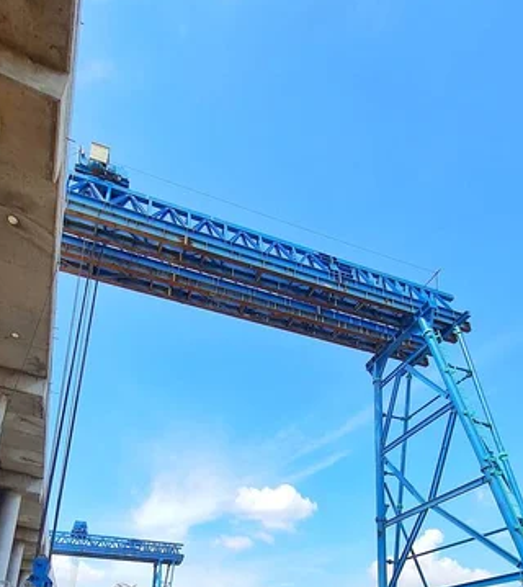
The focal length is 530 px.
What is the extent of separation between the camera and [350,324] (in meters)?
16.7

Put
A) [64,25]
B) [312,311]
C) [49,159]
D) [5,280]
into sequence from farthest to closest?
[312,311] > [5,280] > [49,159] > [64,25]

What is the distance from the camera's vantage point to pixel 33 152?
18.7 feet

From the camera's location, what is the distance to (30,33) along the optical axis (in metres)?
4.92

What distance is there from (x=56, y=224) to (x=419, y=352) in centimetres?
1248

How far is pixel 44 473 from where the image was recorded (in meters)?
14.2

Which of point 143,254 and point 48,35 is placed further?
point 143,254

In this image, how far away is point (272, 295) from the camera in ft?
51.2

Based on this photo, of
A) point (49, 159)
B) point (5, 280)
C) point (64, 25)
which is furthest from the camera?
point (5, 280)

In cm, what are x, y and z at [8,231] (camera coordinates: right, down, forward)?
(-326, -78, 672)

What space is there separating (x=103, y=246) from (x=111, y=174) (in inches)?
74.4

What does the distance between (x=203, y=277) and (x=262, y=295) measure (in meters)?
1.91

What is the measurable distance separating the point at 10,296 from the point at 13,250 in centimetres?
108

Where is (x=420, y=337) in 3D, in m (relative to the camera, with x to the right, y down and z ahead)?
(4.79, 1.43, 16.53)

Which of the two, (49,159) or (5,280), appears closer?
(49,159)

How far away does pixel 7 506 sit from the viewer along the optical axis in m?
14.0

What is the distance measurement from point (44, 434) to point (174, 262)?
545 centimetres

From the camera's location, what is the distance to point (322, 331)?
55.5 feet

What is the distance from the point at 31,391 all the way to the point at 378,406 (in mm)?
11513

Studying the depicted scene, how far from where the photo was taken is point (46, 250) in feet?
23.2

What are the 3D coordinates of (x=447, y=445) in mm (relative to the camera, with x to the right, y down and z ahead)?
(5051, 4222, 14562)

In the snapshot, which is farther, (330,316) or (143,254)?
(330,316)

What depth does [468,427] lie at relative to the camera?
1363 cm
